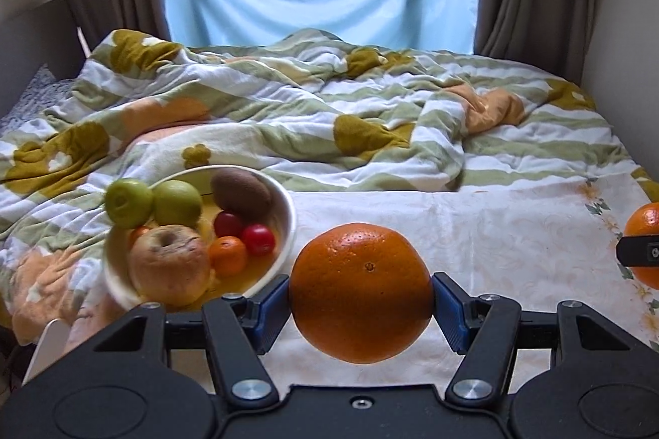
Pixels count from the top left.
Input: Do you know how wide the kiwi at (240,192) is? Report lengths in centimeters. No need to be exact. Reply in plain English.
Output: To fit around the kiwi at (240,192), the fingers should spread 4 centimetres.
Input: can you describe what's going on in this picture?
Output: a black gripper is holding an orange over a bed covered with a rumpled patterned blanket and a pale cloth. a bowl of mixed fruit sits on the left, and part of another orange fruit shows at the right edge. behind the bed there's a light blue covering between dark curtains.
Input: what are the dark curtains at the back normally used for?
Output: blocking light and giving privacy
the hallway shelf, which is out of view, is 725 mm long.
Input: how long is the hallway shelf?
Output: the hallway shelf is 725 mm long.
